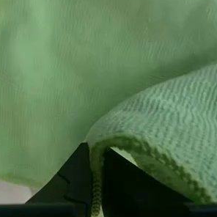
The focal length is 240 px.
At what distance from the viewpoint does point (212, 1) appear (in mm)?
142

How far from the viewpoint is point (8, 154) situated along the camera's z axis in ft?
0.499

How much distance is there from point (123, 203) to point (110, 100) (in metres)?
0.091

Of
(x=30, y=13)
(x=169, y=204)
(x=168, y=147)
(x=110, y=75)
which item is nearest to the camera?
(x=169, y=204)

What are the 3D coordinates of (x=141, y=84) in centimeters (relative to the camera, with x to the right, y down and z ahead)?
(2.0, -1.5, 15.3)

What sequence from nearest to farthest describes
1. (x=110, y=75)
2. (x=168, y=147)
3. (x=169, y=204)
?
(x=169, y=204) < (x=168, y=147) < (x=110, y=75)

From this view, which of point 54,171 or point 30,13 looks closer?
point 30,13

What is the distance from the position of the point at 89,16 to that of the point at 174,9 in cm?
4.8

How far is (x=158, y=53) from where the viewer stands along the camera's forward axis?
0.149m

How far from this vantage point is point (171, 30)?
146mm

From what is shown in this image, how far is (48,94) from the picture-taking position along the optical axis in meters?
0.146

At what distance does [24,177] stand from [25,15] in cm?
10.5

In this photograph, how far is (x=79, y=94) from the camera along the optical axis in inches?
5.89

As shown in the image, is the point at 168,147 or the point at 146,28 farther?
the point at 146,28

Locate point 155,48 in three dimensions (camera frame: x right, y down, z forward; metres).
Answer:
(0.027, -0.036, 0.148)

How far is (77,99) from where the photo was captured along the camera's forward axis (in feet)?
0.493

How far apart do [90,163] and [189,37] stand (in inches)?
4.08

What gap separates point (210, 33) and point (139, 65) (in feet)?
0.146

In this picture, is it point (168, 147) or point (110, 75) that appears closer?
point (168, 147)

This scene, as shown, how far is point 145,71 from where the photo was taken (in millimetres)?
151

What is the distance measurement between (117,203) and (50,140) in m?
0.091

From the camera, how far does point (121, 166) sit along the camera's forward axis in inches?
3.20

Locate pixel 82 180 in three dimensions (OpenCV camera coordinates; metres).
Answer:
(-0.008, 0.021, 0.070)
